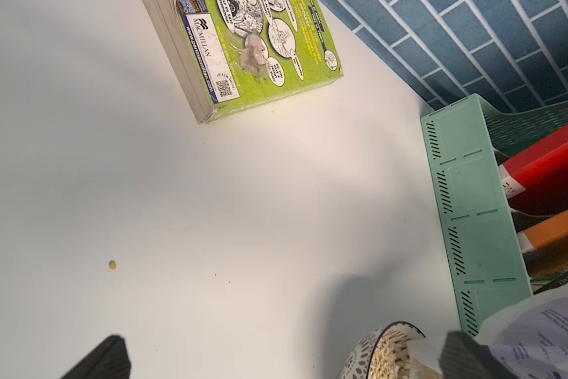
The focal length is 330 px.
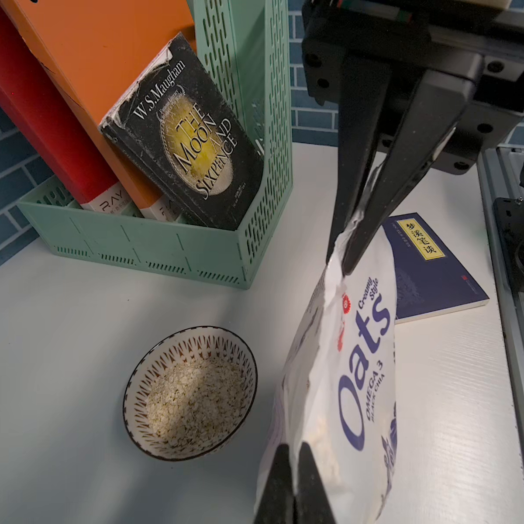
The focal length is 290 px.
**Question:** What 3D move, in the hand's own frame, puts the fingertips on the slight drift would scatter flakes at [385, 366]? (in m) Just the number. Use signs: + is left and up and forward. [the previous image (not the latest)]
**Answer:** (-0.077, -0.162, +0.093)

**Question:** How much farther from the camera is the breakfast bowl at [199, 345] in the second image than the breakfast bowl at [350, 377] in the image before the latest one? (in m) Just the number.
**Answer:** 0.044

